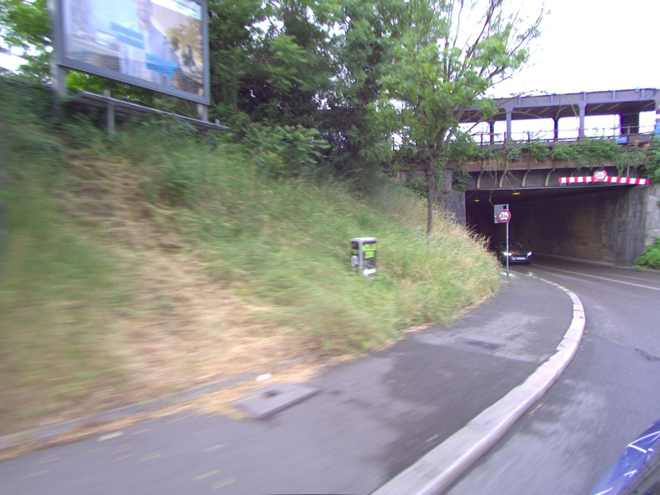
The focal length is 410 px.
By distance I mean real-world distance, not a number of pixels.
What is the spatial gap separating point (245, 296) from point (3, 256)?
258 cm

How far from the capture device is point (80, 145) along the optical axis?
7.90m

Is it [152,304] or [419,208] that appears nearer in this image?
[152,304]

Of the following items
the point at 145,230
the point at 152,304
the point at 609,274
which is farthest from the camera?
the point at 609,274

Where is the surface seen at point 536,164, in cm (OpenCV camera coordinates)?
(1061, -412, 2156)

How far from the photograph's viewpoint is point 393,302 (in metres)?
7.00

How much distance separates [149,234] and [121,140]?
3.16m

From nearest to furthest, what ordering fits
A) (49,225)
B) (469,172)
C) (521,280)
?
(49,225) < (521,280) < (469,172)

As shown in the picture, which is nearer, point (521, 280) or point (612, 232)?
point (521, 280)

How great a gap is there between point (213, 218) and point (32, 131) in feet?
11.4

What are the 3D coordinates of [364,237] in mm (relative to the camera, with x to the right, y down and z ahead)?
(708, -210, 8674)

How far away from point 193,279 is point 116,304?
4.10ft

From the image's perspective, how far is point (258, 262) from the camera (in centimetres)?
628

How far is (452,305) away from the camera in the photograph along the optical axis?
782cm

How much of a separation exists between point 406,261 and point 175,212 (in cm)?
519

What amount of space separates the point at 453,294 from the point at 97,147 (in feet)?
24.5

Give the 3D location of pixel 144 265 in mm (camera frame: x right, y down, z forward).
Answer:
(-2521, 229, 5467)

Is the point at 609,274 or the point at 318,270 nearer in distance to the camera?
the point at 318,270

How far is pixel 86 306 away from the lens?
13.0 feet

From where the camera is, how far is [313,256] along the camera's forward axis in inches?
283

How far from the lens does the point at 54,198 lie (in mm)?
6081

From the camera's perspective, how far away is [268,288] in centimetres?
563

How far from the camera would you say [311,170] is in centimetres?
1389
